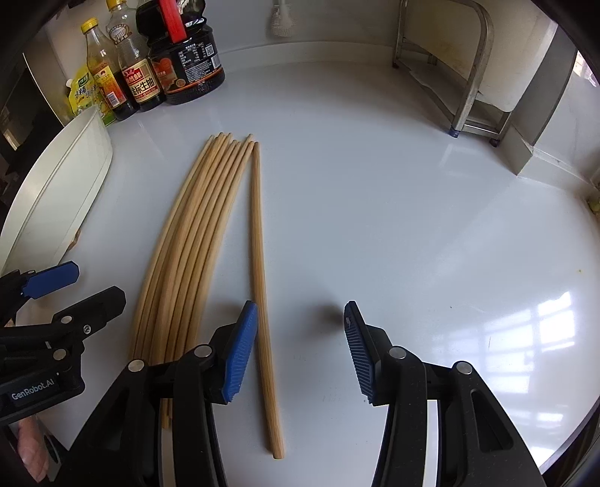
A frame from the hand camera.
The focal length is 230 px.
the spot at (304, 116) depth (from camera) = 0.207 meters
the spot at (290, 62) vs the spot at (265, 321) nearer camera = the spot at (265, 321)
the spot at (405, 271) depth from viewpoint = 0.135 meters
